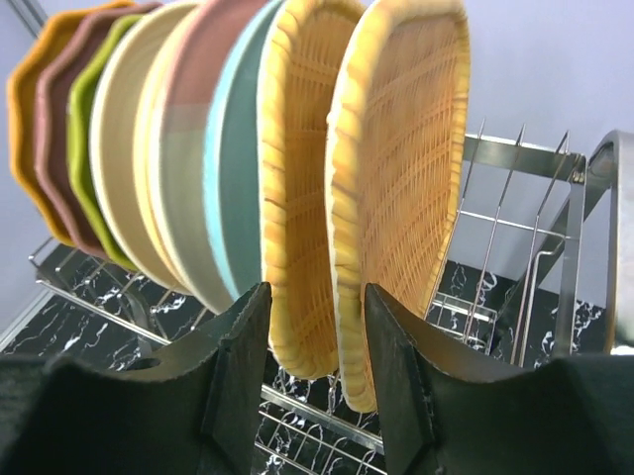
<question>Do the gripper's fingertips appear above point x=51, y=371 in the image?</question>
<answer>Yes.</answer>
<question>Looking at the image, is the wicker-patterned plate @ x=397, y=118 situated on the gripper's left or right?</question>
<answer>Right, that's it.</answer>
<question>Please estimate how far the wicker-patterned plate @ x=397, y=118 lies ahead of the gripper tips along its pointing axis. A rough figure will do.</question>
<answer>Looks like 9cm.</answer>
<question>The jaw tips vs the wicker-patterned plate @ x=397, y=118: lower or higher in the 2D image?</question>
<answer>In the 2D image, the jaw tips appear lower than the wicker-patterned plate @ x=397, y=118.</answer>
